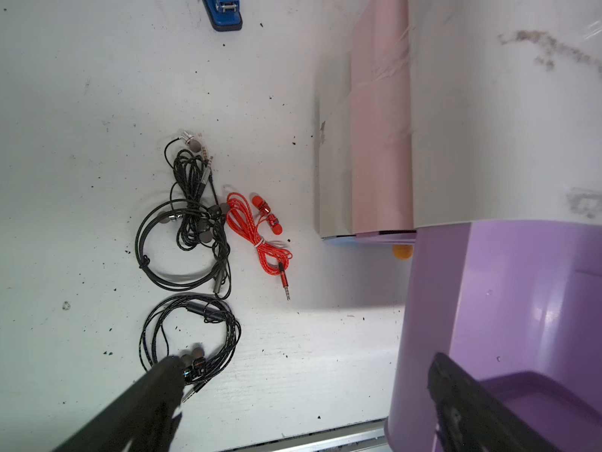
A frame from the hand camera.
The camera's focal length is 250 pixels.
<question>From this vantage point, how far off is point (35, 164)?</question>
<answer>0.231 m.</answer>
<question>Is distance camera to point (15, 59) smaller than 0.41 m? Answer yes or no.</question>
<answer>Yes.</answer>
<question>What's the straight distance from point (596, 285) over to point (573, 124)?</question>
<answer>0.178 m.</answer>
